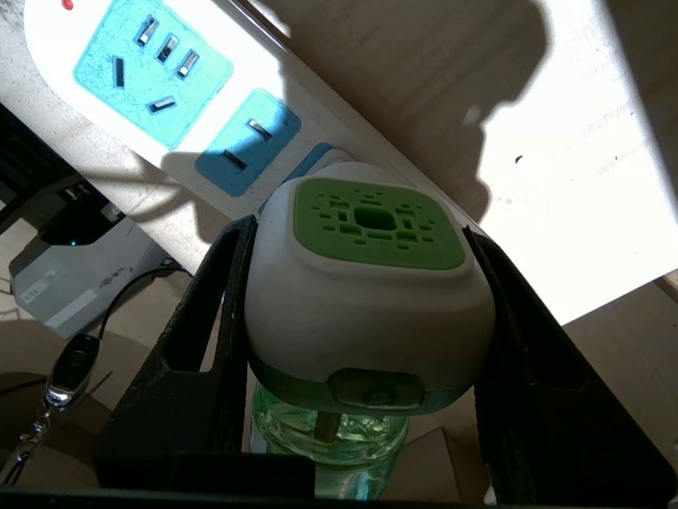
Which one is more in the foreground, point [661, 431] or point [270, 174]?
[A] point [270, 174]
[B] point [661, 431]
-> [A] point [270, 174]
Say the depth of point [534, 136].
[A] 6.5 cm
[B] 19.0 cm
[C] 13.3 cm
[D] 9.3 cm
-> [B] 19.0 cm
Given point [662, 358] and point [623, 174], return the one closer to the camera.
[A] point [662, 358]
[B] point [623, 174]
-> [B] point [623, 174]
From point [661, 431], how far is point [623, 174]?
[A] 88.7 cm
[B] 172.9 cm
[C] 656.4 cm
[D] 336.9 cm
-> [B] 172.9 cm
